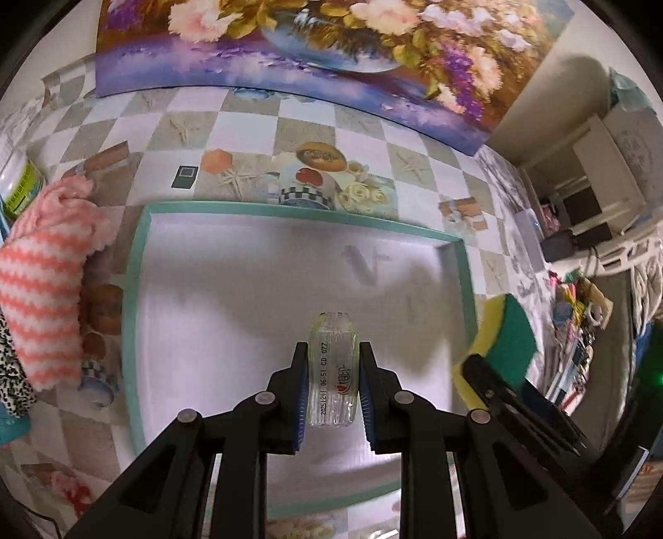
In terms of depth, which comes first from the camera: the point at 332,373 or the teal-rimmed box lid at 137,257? The point at 332,373.
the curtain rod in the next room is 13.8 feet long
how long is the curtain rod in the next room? 13.8 feet
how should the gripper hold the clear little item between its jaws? gently, without squashing it
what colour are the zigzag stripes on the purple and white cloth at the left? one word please pink
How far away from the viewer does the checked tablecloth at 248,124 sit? Approx. 22 cm.
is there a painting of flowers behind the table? yes, there is
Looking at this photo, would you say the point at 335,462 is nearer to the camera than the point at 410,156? Yes.
